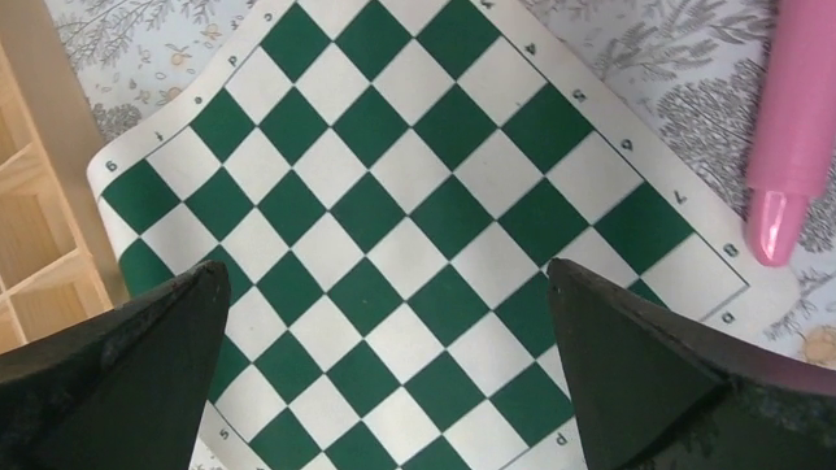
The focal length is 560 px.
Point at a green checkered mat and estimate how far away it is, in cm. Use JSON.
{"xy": [405, 186], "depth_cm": 33.8}
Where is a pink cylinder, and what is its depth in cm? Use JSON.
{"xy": [821, 53], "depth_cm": 24.6}
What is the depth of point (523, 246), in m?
0.319
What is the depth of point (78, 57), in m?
0.412
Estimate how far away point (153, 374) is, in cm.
10.3
